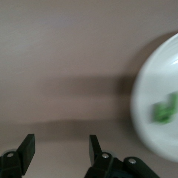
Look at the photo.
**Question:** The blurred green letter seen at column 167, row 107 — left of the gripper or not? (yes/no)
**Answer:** No.

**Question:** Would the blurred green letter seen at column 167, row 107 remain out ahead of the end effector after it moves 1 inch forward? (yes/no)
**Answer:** Yes.

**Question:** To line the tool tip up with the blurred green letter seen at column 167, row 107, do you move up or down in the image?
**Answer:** up

